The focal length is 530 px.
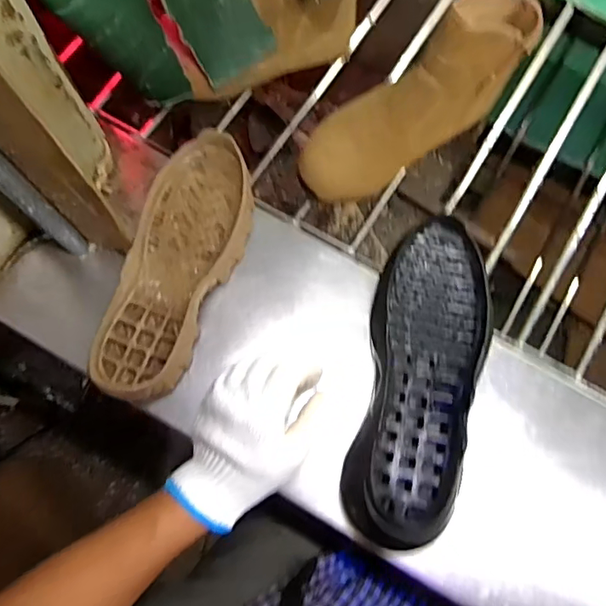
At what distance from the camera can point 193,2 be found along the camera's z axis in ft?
1.73

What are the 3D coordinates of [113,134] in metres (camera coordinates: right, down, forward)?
(-0.205, -0.182, 0.586)

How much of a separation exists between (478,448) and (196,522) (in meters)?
0.27

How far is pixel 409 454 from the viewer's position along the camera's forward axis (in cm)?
47.9

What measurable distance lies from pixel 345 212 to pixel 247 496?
0.51 m

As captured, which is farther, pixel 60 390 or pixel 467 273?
pixel 60 390

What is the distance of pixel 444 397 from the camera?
0.49m

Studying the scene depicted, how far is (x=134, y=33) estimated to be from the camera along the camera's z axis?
0.52 meters

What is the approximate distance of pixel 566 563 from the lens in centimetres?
47.5

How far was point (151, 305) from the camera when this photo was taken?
0.51 metres

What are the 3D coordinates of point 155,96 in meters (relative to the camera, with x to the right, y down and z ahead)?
(-0.162, -0.227, 0.595)

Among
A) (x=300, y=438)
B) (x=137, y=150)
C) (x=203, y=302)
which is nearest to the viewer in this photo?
(x=300, y=438)

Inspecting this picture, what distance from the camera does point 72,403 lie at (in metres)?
0.71

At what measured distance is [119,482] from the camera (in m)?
1.11

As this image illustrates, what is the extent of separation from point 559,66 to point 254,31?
0.71 meters

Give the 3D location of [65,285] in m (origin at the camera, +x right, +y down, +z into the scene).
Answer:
(-0.242, -0.017, 0.548)

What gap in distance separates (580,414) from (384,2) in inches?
21.90

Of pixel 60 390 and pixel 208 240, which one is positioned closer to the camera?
pixel 208 240

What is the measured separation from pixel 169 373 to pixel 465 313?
29.1 cm

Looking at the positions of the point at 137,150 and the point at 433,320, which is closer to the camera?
the point at 433,320

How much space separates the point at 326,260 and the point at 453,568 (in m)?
0.32

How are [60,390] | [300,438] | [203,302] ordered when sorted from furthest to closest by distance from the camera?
[60,390] > [203,302] > [300,438]

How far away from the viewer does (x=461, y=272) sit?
0.53 meters
